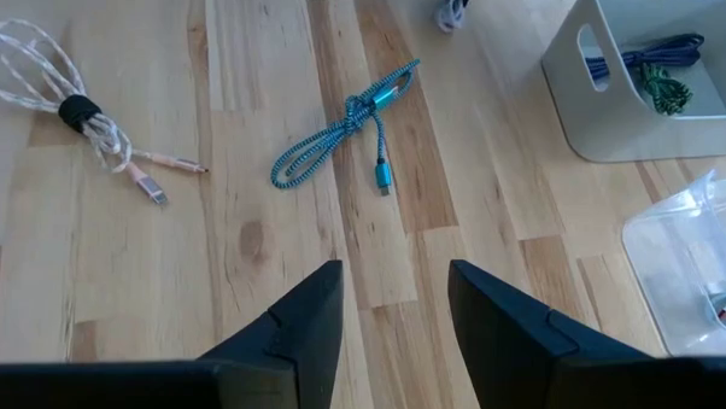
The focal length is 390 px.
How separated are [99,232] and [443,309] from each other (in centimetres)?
24.1

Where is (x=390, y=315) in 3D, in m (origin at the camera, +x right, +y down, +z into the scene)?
(0.019, 0.076, 0.268)

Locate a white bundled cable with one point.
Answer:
(54, 93)

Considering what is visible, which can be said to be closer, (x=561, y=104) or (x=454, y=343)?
(x=454, y=343)

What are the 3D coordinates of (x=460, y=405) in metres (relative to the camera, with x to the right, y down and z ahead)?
(0.064, 0.132, 0.254)

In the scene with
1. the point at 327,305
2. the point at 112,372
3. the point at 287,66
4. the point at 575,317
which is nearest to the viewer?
the point at 112,372

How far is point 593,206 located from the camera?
322 mm

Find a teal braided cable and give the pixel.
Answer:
(338, 128)

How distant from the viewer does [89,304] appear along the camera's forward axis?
245 mm

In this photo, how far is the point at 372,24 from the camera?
0.359 m

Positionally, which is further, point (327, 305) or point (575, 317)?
point (575, 317)

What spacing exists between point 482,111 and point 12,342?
371 mm

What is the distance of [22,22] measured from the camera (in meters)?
0.283

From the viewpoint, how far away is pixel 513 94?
1.157ft

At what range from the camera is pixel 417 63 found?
327 millimetres

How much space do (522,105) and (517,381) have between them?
0.328 meters

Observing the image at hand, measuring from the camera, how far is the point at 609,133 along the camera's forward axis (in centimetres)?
29.9

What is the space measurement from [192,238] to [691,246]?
39.3cm

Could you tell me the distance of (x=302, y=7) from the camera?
1.164 feet
